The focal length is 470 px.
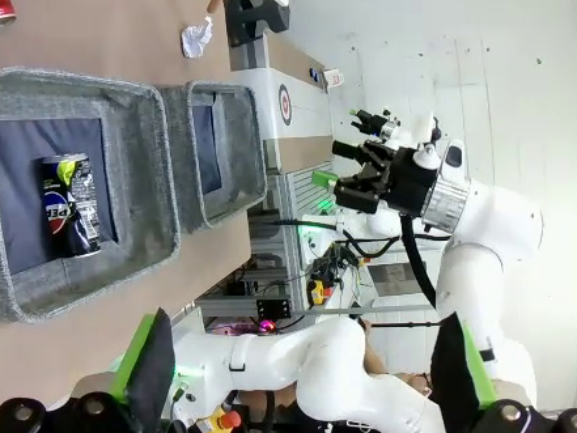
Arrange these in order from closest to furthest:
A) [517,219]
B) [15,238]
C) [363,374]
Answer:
[15,238]
[517,219]
[363,374]

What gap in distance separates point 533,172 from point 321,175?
1.658 m

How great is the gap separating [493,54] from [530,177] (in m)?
0.890

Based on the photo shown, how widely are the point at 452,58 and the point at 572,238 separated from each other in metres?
1.546

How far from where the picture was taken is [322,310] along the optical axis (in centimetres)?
210.3

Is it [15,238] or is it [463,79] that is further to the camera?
[463,79]

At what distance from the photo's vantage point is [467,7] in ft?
9.574

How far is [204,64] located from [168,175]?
14.82 inches

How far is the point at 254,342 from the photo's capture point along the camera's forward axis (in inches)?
36.48

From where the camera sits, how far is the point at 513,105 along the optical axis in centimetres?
297.3

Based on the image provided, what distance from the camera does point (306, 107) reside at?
2.345 m

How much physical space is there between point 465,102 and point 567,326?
1.849 metres

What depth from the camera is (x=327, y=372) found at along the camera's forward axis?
790 millimetres

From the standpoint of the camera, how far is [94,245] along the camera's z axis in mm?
485

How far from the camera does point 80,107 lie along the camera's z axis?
0.530 metres

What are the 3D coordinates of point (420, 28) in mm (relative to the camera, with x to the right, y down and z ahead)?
(924, -1306, 3050)

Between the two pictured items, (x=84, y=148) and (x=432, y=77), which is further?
(x=432, y=77)

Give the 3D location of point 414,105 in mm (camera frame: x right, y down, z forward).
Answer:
(880, -774, 3190)

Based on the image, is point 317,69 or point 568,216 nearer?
point 317,69

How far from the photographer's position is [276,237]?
1969mm

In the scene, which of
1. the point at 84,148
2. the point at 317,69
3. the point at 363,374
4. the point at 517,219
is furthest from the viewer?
the point at 317,69

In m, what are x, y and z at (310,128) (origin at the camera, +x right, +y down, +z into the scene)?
(0.114, -0.444, 2.385)

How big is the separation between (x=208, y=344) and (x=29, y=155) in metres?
0.597
